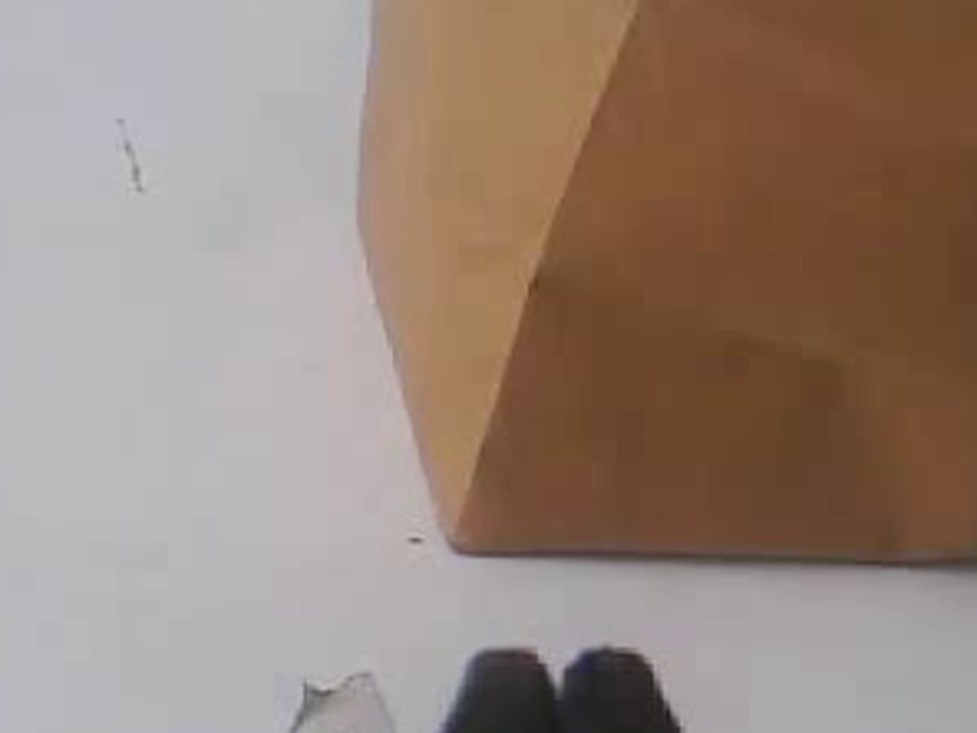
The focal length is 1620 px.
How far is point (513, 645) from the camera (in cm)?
33.5
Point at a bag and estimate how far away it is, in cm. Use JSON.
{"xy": [902, 113], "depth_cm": 27.6}
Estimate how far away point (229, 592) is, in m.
0.33
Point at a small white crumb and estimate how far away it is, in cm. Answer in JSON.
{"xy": [344, 718], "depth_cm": 31.1}
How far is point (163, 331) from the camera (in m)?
0.40
